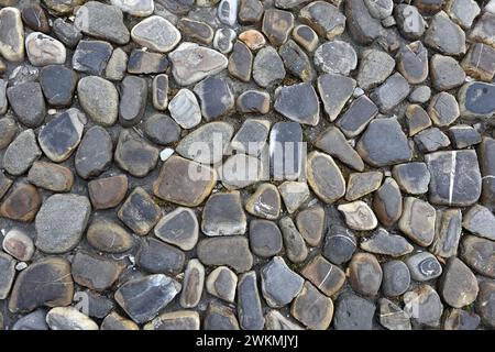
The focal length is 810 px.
The brown stone @ (108, 191) — how wide is it in reality (meters)? Tell me briefly. -> The width across the brown stone @ (108, 191) works out to 0.06 meters.
gripper aperture needed for the dark blue-gray stone @ (146, 296) (meters)? Tell me briefly. -> The breadth of the dark blue-gray stone @ (146, 296) is about 0.08 meters.
Compute the real length of the dark blue-gray stone @ (146, 296). Report lengths in meters. Tell me briefly. -> Lengthwise, the dark blue-gray stone @ (146, 296) comes in at around 0.13 meters.
